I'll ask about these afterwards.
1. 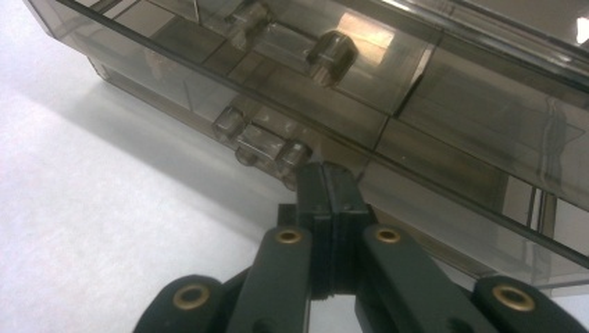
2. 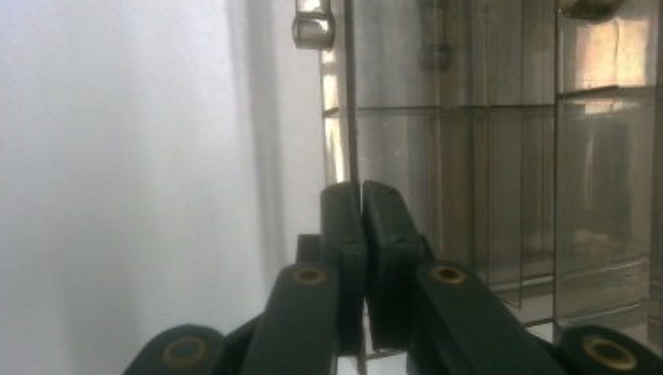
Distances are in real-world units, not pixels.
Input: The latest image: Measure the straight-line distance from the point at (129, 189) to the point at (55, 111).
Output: 4 cm
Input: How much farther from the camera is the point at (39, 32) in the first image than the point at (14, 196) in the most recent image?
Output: 5 cm
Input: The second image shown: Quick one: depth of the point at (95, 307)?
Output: 15 cm
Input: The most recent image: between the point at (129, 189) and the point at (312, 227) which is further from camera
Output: the point at (312, 227)
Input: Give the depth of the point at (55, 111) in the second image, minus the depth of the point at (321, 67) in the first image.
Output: 6 cm
